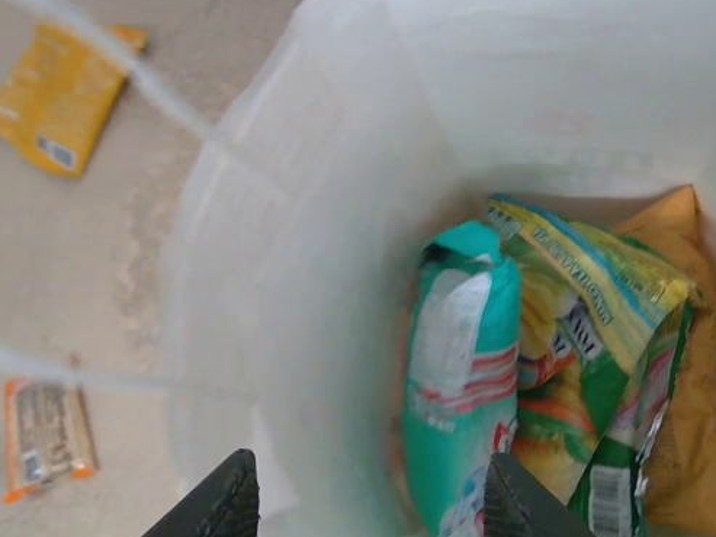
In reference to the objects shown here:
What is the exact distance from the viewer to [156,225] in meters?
0.485

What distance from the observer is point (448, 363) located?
0.775 feet

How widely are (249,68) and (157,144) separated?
0.103 metres

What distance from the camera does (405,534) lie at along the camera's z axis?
279mm

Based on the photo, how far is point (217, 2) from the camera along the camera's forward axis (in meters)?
0.519

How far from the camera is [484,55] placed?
20.0 cm

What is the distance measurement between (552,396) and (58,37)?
1.809 ft

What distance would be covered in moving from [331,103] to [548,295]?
0.451 feet

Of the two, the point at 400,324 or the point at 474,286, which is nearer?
the point at 474,286

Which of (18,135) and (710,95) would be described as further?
(18,135)

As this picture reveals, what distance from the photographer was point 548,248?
0.267 m

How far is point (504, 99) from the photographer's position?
0.227 m

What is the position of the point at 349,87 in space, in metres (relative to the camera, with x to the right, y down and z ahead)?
(-0.003, -0.059, 0.190)

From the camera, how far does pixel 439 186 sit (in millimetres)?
296

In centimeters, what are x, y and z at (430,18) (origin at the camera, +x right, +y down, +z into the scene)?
(2.3, -7.8, 18.0)

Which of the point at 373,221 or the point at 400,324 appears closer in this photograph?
the point at 373,221

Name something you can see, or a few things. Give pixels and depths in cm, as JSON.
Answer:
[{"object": "teal packet", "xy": [458, 379], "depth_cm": 23.3}, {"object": "orange packet", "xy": [697, 453], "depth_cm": 23.4}, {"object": "yellow-green packet", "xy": [575, 321], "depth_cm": 25.0}]

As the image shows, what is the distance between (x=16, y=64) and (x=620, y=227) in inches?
21.69
